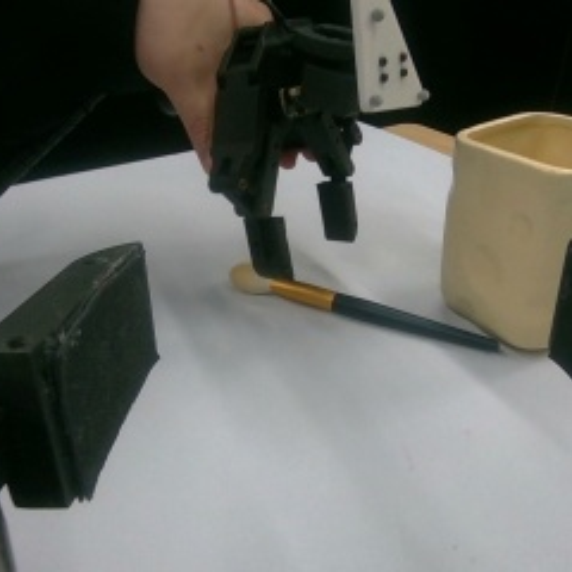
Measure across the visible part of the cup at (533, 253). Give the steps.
Actual span ~ 14.0 cm
Edges: (512, 347), (566, 115)
Span in the image = sqrt((566 - 512)**2 + (347 - 115)**2) = 238 px
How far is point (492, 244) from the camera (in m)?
0.28
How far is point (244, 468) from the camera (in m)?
0.24
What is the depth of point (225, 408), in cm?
26.9
